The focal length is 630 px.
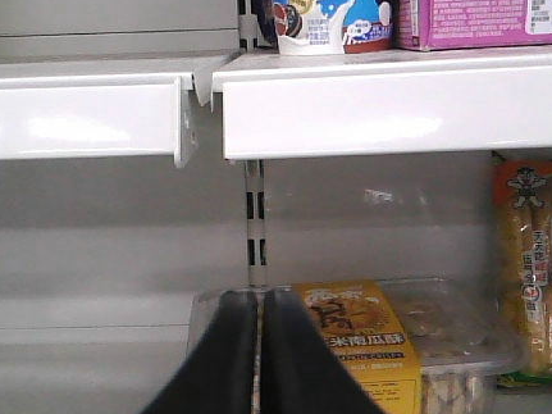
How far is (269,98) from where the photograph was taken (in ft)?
0.730

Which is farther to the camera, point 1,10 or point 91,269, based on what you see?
point 91,269

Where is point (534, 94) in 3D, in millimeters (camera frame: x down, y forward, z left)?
(-39, 221, -90)

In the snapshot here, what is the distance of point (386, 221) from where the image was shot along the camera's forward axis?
0.620m

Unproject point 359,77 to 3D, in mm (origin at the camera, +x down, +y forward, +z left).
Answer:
(-46, 221, -29)

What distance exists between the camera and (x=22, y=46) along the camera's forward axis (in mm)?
579

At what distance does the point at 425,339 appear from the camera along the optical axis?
18.07 inches

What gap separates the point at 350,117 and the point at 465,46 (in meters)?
0.118

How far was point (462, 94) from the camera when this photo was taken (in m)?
0.221

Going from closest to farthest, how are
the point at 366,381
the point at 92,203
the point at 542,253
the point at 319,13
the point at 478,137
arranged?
1. the point at 478,137
2. the point at 319,13
3. the point at 366,381
4. the point at 542,253
5. the point at 92,203

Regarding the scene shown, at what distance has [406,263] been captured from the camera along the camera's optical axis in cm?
63.0

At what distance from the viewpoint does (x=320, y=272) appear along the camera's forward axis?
636 millimetres

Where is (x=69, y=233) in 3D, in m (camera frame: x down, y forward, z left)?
(0.027, 0.635, 0.208)

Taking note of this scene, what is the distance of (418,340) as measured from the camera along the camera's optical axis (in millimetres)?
457

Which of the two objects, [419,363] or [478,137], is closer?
[478,137]

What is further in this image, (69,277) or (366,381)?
(69,277)

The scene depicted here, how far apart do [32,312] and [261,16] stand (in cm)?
39.7

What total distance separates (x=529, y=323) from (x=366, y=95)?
0.404 metres

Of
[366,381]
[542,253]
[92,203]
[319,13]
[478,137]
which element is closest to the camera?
[478,137]

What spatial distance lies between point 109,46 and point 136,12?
4.0cm

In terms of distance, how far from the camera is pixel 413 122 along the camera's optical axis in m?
0.221

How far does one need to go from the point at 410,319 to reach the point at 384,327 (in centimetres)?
2.9

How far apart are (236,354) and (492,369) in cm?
38.5
